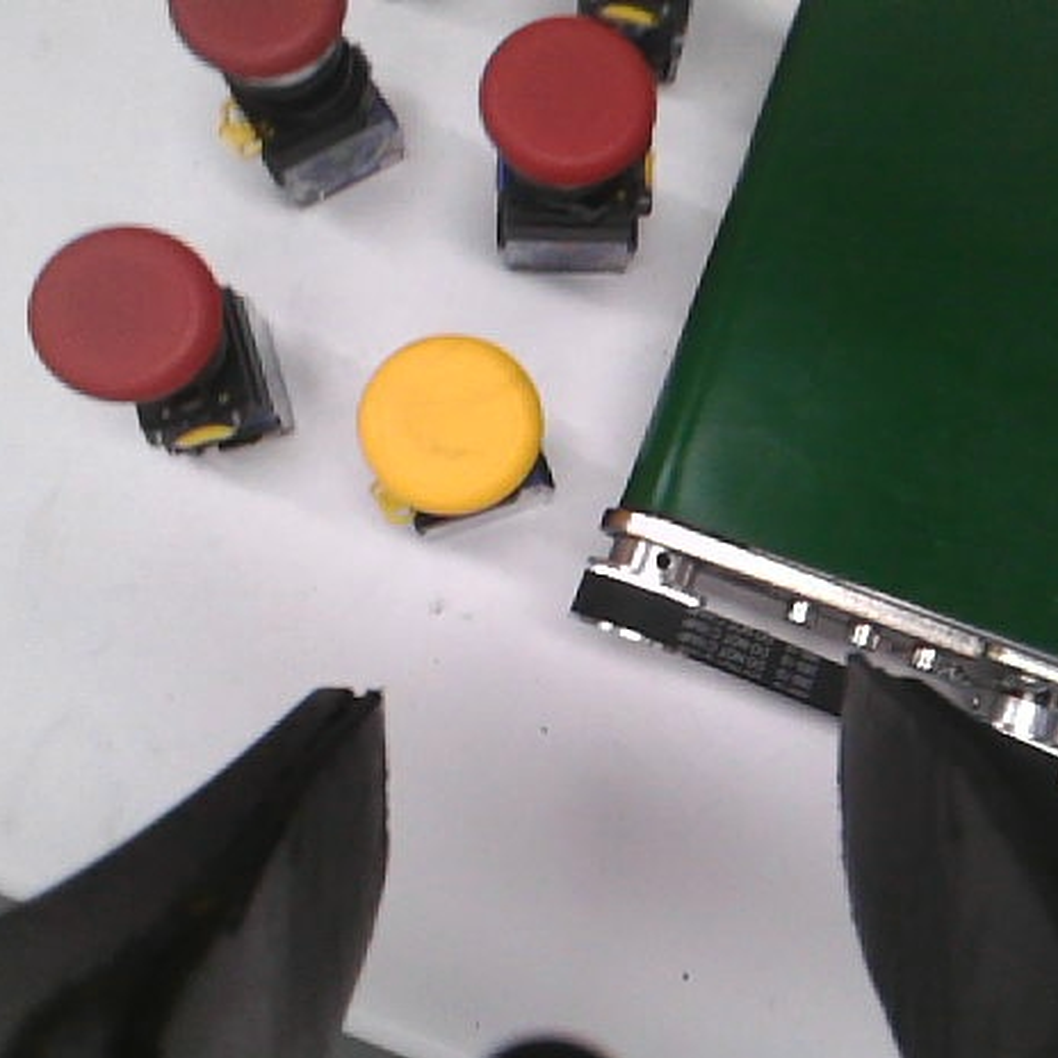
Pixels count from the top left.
Q1. In terms of width, is the yellow button seen at (450,420) larger than 0.07 m?
A1. No.

Q2. With the red button seen at (566,85) as the fixed target, is the yellow button seen at (450,420) moved down or up in the image?
A2. Up.

